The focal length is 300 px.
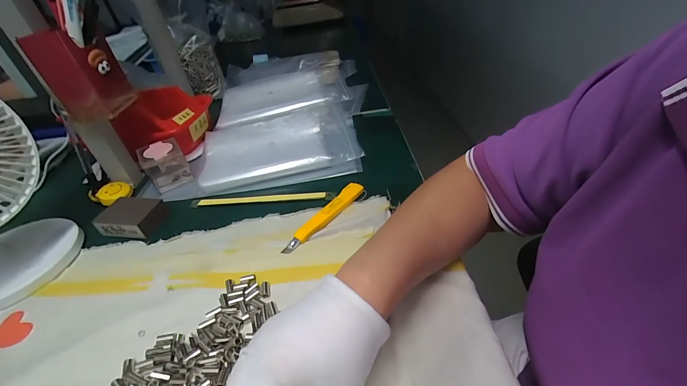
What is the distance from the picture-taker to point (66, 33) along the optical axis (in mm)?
340

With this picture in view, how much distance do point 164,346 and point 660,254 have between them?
360mm

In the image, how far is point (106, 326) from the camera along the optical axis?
0.934ft

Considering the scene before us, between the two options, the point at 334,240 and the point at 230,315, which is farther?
the point at 334,240

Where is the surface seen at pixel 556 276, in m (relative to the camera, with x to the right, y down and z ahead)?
(0.161, 0.063, 0.229)

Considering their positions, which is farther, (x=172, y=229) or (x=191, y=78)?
(x=191, y=78)

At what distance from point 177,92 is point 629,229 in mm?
673

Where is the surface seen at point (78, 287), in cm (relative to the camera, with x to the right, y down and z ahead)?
(-28.6, 10.2, 32.7)

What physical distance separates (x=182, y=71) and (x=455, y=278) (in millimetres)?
740

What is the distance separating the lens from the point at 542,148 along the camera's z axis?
0.252 metres

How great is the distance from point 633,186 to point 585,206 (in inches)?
1.23

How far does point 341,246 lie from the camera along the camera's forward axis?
33.1 cm

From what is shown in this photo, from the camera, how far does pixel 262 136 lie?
0.500 metres

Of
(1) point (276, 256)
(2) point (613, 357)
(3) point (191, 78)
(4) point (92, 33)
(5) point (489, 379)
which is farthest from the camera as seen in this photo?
(3) point (191, 78)

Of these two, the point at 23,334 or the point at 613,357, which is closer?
the point at 613,357

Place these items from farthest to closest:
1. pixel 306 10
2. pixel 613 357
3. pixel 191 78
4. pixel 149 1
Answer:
pixel 306 10 → pixel 191 78 → pixel 149 1 → pixel 613 357

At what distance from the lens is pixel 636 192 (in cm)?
19.0

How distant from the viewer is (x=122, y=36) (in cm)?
136.9

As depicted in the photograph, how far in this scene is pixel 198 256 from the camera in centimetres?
34.6

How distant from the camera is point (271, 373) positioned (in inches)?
6.77

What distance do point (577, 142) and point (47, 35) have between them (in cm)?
51.8

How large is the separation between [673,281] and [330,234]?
26.5cm

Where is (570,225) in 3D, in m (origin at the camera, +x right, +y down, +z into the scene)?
(0.170, 0.024, 0.227)
